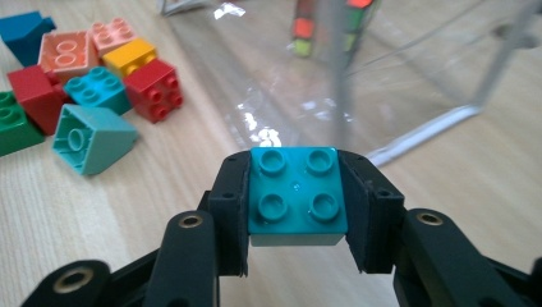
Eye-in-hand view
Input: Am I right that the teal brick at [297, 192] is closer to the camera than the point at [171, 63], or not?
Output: Yes.
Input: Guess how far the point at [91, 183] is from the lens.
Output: 6.8 inches.
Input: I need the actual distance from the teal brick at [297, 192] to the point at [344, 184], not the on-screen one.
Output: 0.6 inches.
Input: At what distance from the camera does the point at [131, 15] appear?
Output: 11.0 inches.
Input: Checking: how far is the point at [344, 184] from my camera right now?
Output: 3.6 inches.
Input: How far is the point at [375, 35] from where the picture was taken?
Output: 11.5 inches.
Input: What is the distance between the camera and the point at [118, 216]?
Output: 6.4 inches.
